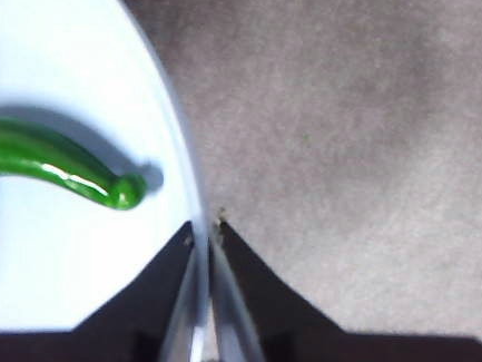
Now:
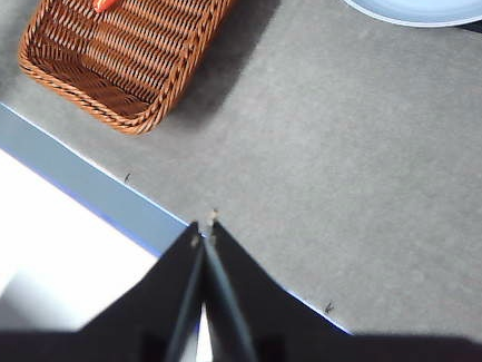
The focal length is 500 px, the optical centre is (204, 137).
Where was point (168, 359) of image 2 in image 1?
on the gripper
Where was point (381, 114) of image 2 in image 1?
[341, 132]
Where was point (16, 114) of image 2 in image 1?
out of view
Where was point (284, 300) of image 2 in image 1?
on the gripper
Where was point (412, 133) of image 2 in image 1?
[399, 160]
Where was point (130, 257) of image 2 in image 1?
out of view
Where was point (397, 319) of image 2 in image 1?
out of view
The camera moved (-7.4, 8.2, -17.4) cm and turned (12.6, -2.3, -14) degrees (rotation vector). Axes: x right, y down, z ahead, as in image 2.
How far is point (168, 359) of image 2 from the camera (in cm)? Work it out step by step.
Same point in image 1: it moves with the camera, so can't triangulate
Estimated depth ~ 7.7 cm
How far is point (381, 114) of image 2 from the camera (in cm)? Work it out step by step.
Same point in image 1: (341, 132)
Lens distortion: small
Corrected for the turn = (341, 132) rotated by (-12.6, 2.3, 14) degrees = (350, 281)
Disparity in y = 281 - 114 = 167 px
Pixels from centre = 281 - 137 = 144 px
Depth = (focal length * move down - pixels from centre * move ahead) / disparity = (500 * 8.2 - 144 * (-17.4)) / 167 = (4100 - (-2505.6)) / 167 = 6605.6 / 167 = 39.6 cm
